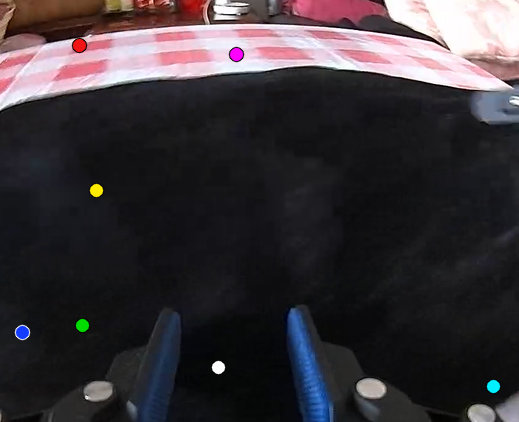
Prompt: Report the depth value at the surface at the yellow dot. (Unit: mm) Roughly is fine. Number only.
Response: 163

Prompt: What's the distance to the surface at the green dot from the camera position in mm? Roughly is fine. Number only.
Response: 116

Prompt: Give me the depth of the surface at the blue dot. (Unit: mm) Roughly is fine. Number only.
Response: 109

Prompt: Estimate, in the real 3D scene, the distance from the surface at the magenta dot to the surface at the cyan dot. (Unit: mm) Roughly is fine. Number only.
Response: 364

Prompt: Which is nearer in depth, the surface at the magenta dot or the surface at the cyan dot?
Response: surface at the cyan dot

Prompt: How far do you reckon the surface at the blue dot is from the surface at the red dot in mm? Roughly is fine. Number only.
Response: 426

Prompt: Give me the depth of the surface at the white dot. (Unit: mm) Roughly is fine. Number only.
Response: 112

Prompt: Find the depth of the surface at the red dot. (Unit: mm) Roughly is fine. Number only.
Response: 416

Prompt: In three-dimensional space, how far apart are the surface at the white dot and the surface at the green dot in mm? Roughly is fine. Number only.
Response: 49

